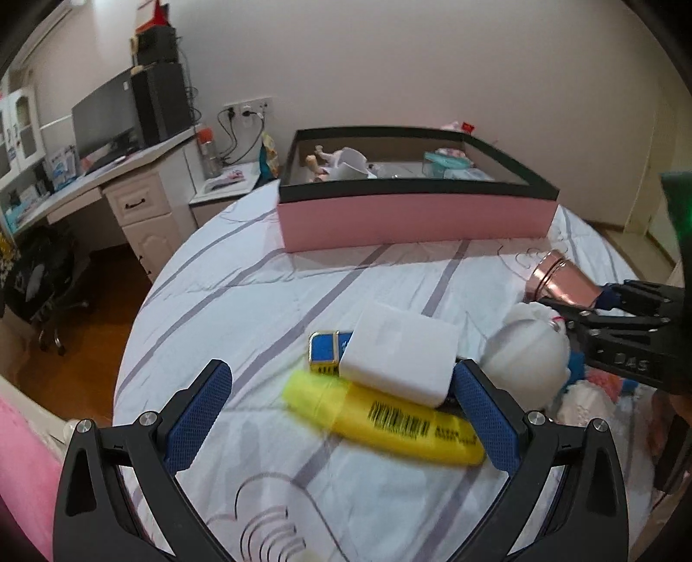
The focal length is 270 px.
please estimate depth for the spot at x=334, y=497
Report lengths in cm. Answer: 9.0 cm
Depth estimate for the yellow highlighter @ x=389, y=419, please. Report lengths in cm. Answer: 10.7 cm
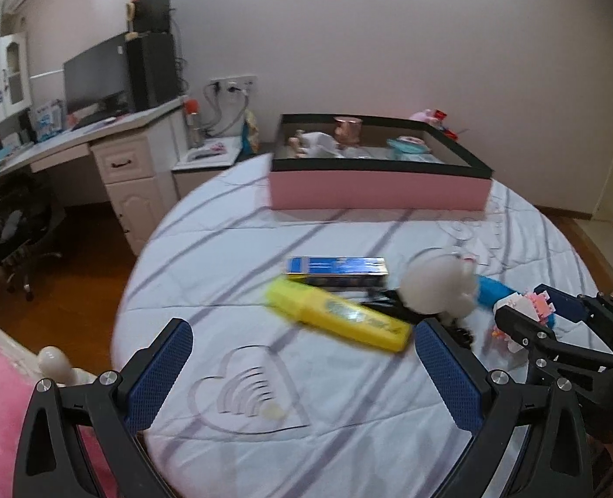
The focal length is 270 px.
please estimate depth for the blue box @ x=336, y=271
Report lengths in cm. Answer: 20.6 cm
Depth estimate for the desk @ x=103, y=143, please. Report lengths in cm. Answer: 80.5 cm
